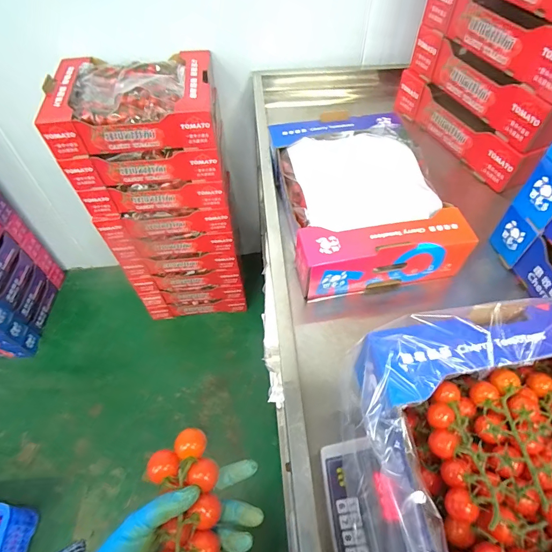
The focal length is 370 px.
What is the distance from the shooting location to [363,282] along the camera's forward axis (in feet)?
2.208

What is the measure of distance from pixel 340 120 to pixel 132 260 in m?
0.849

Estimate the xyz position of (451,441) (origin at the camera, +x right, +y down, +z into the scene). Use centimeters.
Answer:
(16.5, 15.5, 34.4)

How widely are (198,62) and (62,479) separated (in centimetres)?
143.5

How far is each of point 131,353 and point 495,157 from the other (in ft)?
4.729

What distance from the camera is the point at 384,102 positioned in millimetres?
1187

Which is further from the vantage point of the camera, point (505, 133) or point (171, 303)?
point (171, 303)

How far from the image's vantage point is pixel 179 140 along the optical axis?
918 millimetres

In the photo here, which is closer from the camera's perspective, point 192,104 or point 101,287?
point 192,104

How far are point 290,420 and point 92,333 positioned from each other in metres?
1.340

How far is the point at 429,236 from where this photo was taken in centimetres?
62.4

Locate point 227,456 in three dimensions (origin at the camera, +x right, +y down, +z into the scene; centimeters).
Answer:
(-16.6, 62.0, 126.4)

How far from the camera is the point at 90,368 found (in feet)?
4.921

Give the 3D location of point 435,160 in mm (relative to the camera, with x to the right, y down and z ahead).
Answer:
(425, -309, 985)

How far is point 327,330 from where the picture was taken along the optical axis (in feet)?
2.182

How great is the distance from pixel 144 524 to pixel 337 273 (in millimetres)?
440

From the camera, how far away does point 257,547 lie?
1.142 metres

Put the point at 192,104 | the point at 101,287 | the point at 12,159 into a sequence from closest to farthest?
the point at 192,104 → the point at 12,159 → the point at 101,287

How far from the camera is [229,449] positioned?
1.273 meters

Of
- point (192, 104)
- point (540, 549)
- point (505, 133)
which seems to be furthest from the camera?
point (192, 104)

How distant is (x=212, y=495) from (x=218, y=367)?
4.151 feet

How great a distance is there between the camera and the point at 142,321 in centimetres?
161.9

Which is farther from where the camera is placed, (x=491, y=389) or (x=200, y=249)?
(x=200, y=249)
